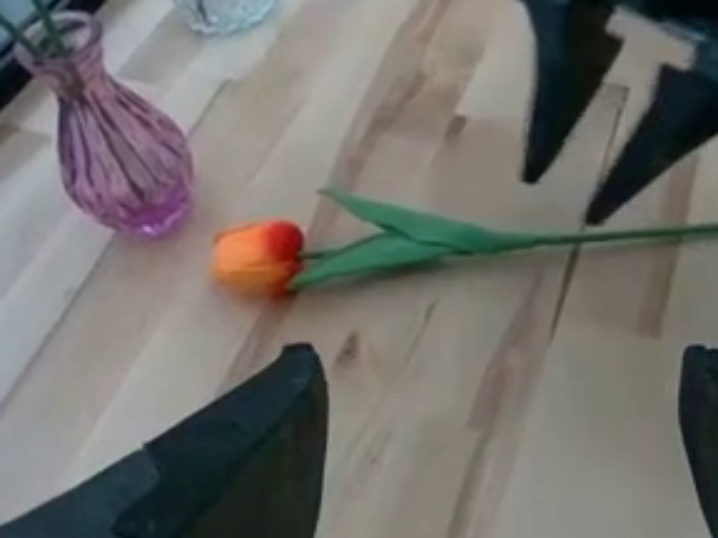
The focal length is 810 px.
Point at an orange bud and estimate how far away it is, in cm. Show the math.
Pixel: (258, 247)
Endpoints: (213, 256), (300, 256)
Size in the image = 300 - 213 = 87 px
Real size ≈ 4.0 cm
Distance from the camera = focal length × real size / size in the image = 810 × 4.0 / 87 = 37.2 cm
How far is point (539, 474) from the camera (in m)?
0.313
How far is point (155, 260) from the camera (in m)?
0.402
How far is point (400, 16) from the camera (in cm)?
50.6
